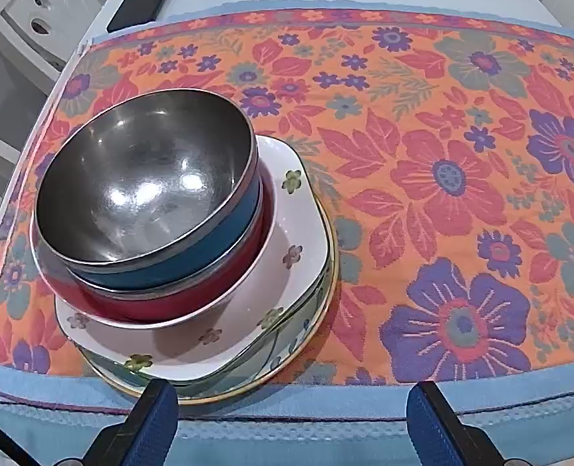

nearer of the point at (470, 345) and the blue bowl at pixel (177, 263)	blue bowl at pixel (177, 263)
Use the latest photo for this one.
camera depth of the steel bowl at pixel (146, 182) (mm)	220
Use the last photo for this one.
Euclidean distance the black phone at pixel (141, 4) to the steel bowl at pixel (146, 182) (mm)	509
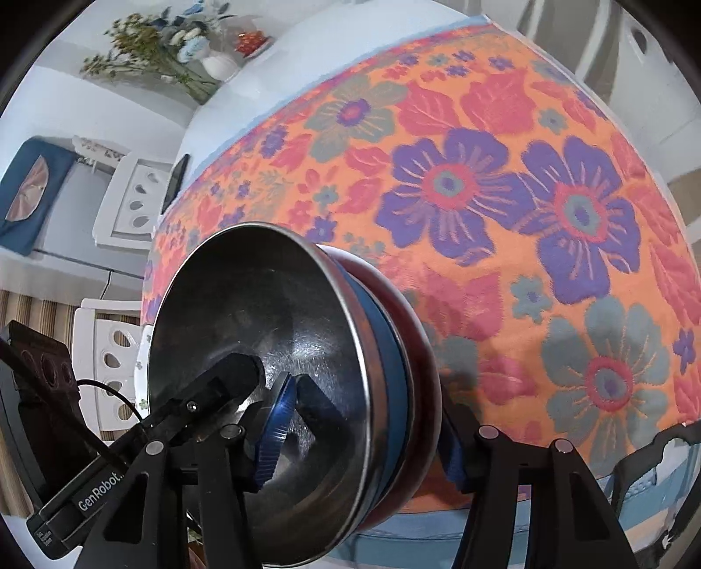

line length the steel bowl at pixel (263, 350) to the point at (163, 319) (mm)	57
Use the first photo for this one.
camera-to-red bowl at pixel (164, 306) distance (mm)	186
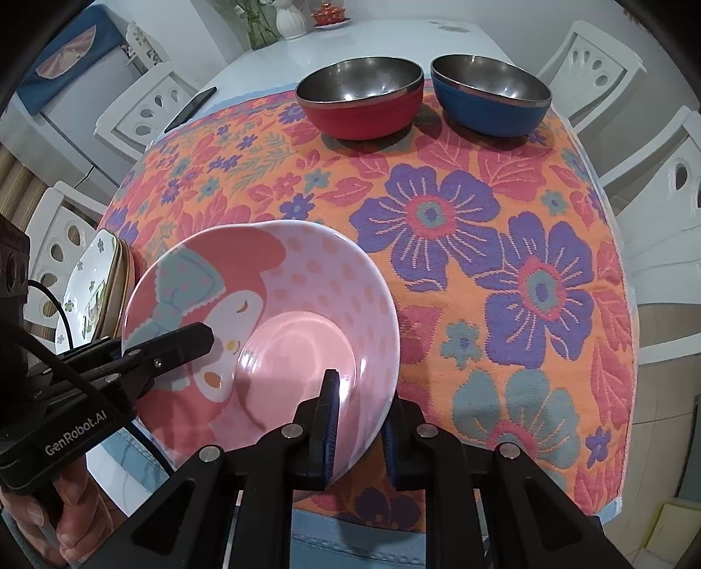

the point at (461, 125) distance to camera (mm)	212
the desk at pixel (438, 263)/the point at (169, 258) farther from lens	desk at pixel (438, 263)
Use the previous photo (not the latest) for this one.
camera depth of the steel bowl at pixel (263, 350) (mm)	128
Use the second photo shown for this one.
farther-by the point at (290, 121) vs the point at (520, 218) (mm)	139
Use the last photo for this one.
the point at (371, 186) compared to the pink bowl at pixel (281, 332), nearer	pink bowl at pixel (281, 332)
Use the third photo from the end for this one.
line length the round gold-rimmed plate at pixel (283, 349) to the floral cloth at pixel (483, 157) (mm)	257
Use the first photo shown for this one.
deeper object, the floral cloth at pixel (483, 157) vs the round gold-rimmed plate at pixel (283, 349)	floral cloth
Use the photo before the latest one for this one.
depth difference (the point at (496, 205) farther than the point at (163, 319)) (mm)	33
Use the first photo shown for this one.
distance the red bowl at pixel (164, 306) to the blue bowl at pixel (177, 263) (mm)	28
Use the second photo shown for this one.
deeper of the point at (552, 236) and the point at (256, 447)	point at (552, 236)
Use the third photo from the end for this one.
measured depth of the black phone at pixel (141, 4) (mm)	559
